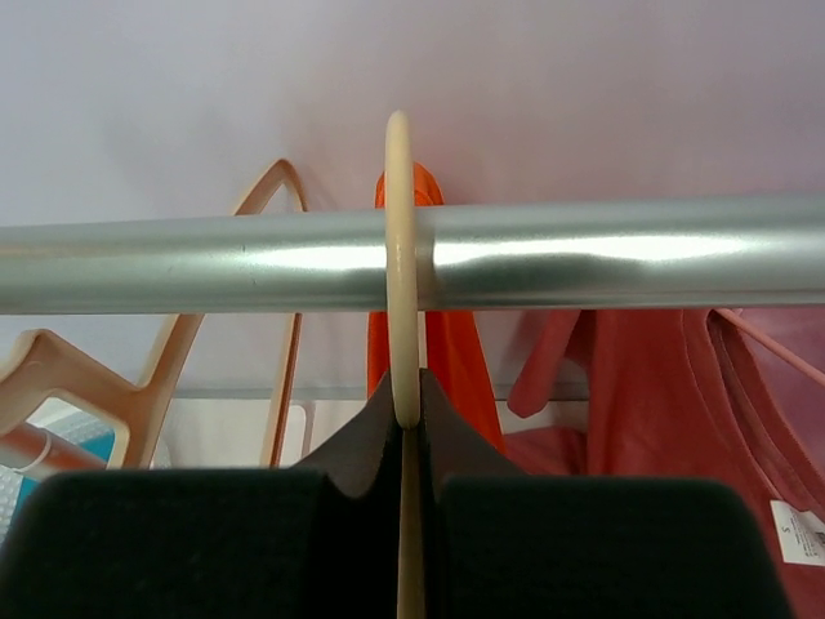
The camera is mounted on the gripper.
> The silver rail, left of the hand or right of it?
Right
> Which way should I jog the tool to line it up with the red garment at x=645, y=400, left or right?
Right
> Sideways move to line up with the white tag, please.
Right 17.1 cm
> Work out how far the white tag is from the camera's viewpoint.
22.2 cm
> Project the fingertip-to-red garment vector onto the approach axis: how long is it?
8.5 cm
